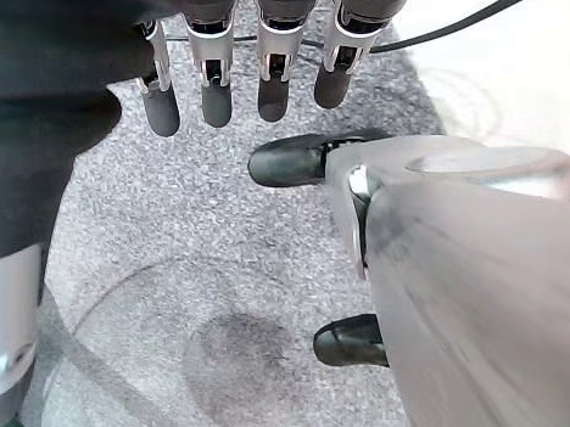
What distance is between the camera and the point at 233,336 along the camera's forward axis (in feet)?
2.077

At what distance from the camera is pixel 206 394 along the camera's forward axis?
26.09 inches

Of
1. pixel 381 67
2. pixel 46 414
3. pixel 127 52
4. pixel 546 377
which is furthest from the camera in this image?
pixel 46 414

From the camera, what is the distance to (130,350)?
653 mm

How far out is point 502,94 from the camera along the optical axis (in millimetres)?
542

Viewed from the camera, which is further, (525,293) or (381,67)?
(381,67)

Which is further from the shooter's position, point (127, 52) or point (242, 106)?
point (242, 106)

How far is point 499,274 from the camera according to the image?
124 millimetres

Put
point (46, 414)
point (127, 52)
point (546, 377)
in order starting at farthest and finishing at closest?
point (46, 414) → point (546, 377) → point (127, 52)

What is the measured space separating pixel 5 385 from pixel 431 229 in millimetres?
142

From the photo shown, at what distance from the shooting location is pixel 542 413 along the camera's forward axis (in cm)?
9.7

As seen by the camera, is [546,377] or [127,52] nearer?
[127,52]

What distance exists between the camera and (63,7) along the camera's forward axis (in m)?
0.041

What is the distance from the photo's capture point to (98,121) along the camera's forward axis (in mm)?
57

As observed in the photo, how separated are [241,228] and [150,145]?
186 mm

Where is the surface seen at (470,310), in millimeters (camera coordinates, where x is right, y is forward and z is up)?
(55, 125, -29)

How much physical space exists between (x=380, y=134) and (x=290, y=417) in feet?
1.571

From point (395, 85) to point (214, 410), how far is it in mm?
592

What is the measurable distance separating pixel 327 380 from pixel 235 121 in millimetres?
433

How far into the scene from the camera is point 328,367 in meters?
0.637

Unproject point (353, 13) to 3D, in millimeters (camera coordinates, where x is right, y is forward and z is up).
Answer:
(17, 103, 52)

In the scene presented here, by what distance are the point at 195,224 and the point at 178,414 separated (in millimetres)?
353

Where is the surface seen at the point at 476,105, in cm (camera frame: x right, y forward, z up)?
(25.0, 54.5, 14.3)
